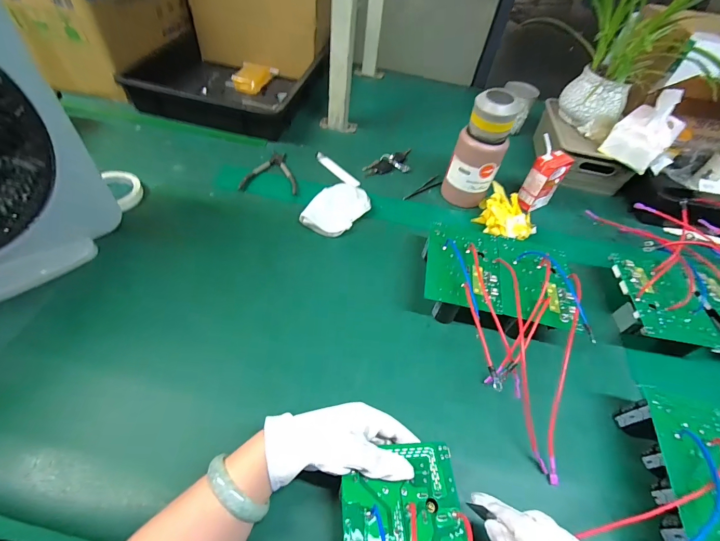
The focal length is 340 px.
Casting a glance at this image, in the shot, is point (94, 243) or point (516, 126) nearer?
point (94, 243)

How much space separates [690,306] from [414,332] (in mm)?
405

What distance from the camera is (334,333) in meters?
0.476

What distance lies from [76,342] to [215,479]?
28.5 centimetres

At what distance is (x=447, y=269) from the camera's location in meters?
0.500

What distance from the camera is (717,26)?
869 mm

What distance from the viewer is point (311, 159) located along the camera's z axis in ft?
2.395

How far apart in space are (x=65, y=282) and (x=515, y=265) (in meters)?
0.656

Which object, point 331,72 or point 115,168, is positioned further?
point 331,72

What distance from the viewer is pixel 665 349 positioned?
0.514 metres

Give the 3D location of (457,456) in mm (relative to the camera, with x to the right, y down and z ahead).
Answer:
(116, 222, 408)

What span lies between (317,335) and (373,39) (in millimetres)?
880

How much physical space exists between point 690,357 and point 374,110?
820mm

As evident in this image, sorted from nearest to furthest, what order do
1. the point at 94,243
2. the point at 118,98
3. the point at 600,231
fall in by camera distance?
the point at 94,243
the point at 600,231
the point at 118,98

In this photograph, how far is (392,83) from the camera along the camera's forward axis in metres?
1.012

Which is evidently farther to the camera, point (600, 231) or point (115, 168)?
point (600, 231)

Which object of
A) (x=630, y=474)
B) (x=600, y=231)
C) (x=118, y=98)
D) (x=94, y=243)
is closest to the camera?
(x=630, y=474)

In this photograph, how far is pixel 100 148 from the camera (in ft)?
2.109

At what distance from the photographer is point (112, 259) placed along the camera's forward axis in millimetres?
515

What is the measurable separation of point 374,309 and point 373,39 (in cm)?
82.9

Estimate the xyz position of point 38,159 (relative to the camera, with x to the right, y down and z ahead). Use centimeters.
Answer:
(-40.3, -13.8, 42.8)

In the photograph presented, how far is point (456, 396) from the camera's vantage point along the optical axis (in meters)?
0.449

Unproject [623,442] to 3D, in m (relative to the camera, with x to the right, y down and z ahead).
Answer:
(0.327, 0.214, 0.425)
